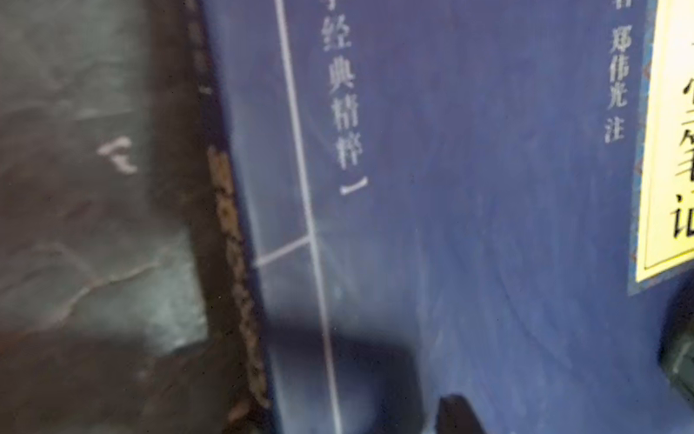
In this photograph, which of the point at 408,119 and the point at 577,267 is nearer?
the point at 408,119

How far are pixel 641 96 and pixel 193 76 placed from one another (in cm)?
8.5

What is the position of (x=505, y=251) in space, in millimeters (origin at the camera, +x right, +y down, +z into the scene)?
(29, 5, 109)

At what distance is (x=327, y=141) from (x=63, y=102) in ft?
0.12

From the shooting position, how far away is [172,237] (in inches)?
3.50

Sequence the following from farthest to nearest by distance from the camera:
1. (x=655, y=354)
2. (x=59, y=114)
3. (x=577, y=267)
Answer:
(x=655, y=354)
(x=577, y=267)
(x=59, y=114)

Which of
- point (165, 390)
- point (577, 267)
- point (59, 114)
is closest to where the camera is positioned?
point (59, 114)

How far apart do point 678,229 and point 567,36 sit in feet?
0.19

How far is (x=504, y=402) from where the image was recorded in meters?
0.12

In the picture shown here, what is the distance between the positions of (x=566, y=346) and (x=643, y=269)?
0.079ft

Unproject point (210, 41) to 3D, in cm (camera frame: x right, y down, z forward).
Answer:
(-1.7, -2.1, 7.2)

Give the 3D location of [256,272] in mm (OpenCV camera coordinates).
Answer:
(-13, 7, 85)

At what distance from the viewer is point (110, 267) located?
0.09 m

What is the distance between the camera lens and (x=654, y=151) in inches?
4.70

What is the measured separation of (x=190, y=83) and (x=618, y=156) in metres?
0.08

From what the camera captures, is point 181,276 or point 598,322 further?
point 598,322

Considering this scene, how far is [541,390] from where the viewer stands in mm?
127

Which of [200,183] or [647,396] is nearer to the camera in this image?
[200,183]

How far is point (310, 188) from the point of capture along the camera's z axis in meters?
0.09

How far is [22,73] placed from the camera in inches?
2.84

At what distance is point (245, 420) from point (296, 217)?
32mm

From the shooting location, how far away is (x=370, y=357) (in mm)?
100

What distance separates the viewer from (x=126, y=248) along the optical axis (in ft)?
0.28
